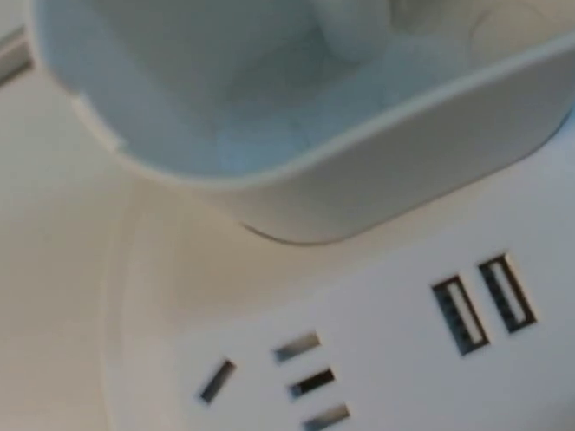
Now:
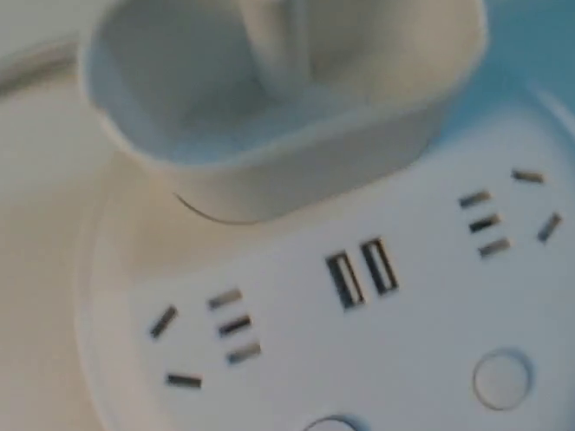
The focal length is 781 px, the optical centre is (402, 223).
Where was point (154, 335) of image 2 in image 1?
[206, 399]
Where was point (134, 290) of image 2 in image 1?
[177, 338]
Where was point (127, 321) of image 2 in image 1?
[168, 381]
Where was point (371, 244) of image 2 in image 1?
[494, 263]
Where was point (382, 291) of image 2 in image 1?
[512, 327]
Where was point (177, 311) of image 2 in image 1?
[234, 366]
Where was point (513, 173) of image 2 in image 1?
out of view
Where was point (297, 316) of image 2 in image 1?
[395, 367]
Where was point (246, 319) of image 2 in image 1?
[327, 373]
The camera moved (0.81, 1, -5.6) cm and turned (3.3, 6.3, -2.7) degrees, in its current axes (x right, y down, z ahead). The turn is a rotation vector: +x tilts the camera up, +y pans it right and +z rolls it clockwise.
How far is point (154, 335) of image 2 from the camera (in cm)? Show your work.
In image 1: (206, 399)
Lens distortion: small
Without the rotation = (206, 399) rotated by (-3.3, -6.3, 2.7) degrees = (98, 442)
Shift in y = 442 - 335 = 107 px
Pixels from centre = 442 - 223 = 219 px
Depth = (focal length × move down - pixels from centre × move ahead) / shift = (781 × 1 - 219 × (-5.6)) / 107 = (781 - (-1226.4)) / 107 = 2007.4 / 107 = 18.8 cm
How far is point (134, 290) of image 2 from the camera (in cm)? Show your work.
In image 1: (177, 338)
Lens distortion: small
Without the rotation = (177, 338) rotated by (-3.3, -6.3, 2.7) degrees = (71, 377)
Shift in y = 377 - 290 = 87 px
Pixels from centre = 377 - 223 = 154 px
Depth = (focal length × move down - pixels from centre × move ahead) / shift = (781 × 1 - 154 × (-5.6)) / 87 = (781 - (-862.4)) / 87 = 1643.4 / 87 = 18.9 cm
